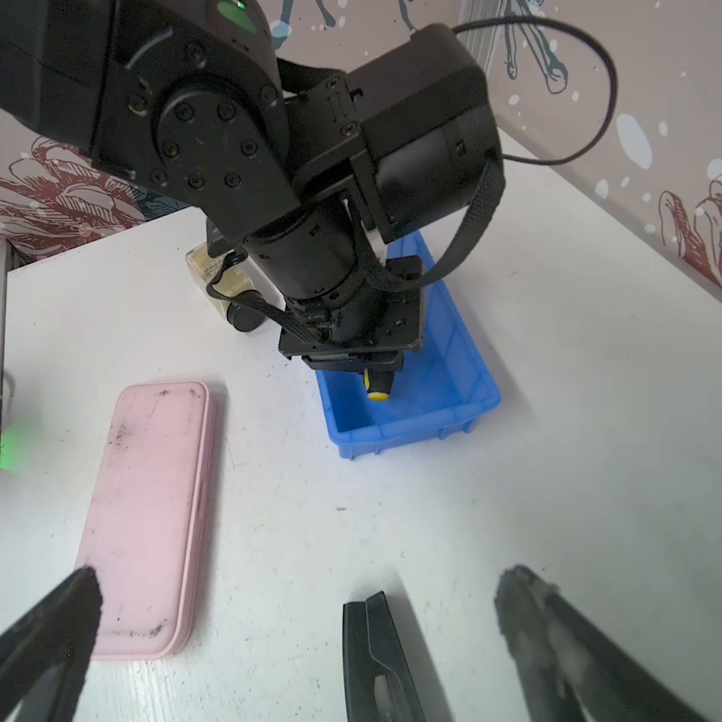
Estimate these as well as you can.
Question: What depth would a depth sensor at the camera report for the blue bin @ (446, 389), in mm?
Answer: 374 mm

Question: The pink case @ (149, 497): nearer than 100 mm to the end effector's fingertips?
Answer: no

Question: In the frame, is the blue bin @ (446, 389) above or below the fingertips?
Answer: above

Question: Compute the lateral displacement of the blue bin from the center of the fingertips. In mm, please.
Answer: right by 137 mm

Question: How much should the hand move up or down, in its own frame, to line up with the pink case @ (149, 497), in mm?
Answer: down by 154 mm

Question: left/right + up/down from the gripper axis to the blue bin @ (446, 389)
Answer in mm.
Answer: right by 137 mm, down by 108 mm

